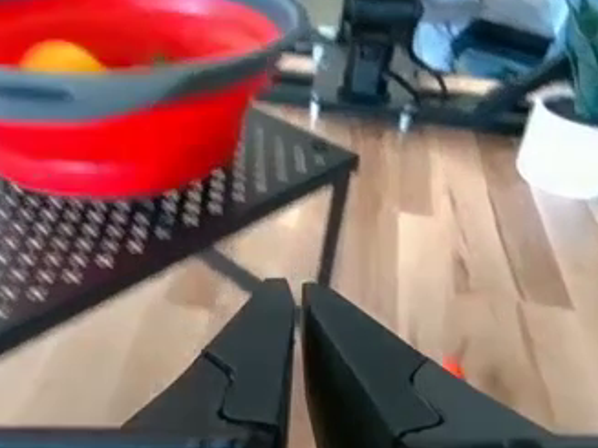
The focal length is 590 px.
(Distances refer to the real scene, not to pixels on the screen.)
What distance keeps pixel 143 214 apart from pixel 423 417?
9.27 inches

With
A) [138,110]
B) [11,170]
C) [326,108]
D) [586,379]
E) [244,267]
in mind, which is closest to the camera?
[138,110]

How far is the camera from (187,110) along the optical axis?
0.241 m

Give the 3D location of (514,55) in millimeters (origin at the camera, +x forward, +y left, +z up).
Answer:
(1891, -662, 521)

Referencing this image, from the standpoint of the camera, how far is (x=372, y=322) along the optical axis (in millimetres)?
89

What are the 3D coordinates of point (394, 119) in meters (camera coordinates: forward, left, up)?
(0.726, -0.112, 0.126)

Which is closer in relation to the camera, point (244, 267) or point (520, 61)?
point (244, 267)

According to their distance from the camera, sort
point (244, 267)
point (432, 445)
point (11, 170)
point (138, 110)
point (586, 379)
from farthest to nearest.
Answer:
1. point (244, 267)
2. point (586, 379)
3. point (11, 170)
4. point (138, 110)
5. point (432, 445)

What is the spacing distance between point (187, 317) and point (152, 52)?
0.600ft

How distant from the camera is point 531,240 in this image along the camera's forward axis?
546 mm

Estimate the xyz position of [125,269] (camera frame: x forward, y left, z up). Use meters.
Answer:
(0.248, 0.074, -0.020)

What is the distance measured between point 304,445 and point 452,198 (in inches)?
12.86

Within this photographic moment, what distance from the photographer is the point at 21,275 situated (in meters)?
0.235

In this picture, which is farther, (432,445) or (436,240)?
(436,240)

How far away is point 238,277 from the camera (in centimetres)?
45.6

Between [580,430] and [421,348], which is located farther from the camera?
[421,348]

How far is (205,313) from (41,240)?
7.18 inches

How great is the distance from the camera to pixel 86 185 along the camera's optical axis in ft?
0.849

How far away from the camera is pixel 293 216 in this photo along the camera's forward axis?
53.9 cm

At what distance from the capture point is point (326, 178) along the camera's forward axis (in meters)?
0.336

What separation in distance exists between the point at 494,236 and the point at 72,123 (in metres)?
0.425

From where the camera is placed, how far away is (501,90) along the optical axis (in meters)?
0.720

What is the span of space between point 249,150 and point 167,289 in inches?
5.86
